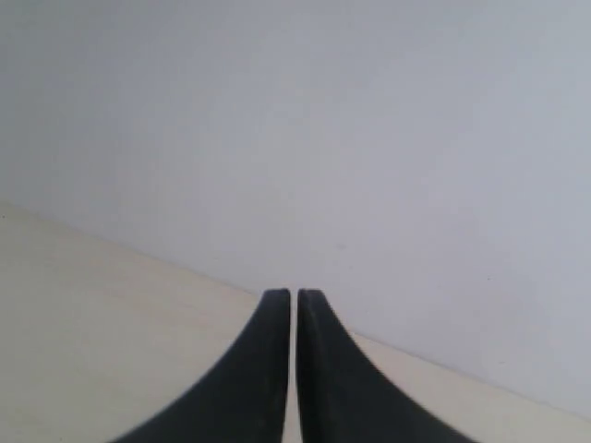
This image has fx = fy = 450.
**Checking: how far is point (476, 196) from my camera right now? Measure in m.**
0.636 metres

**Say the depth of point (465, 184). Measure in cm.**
63.0 centimetres

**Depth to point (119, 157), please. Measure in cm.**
64.3 centimetres

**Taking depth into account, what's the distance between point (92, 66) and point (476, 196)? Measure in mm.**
547 millimetres

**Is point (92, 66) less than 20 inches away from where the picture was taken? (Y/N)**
N

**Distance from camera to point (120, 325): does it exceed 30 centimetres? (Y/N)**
Y

